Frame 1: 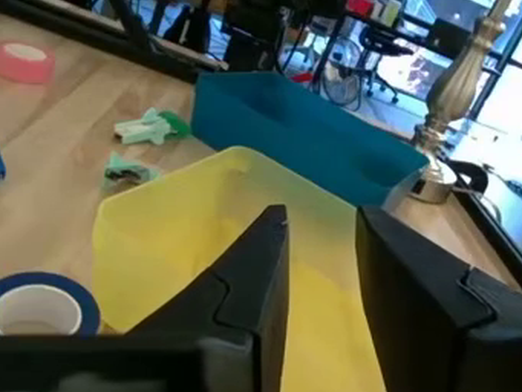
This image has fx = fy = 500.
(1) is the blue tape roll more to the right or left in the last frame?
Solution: left
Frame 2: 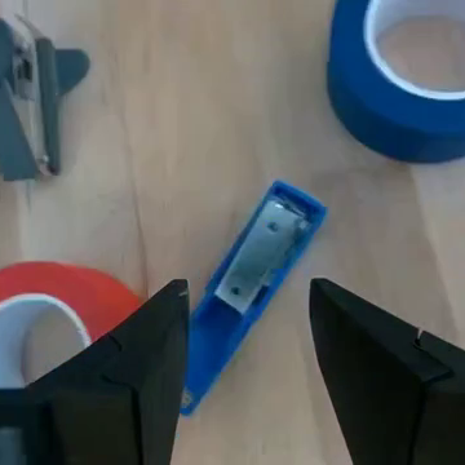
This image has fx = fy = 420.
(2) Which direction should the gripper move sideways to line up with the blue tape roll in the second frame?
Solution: right
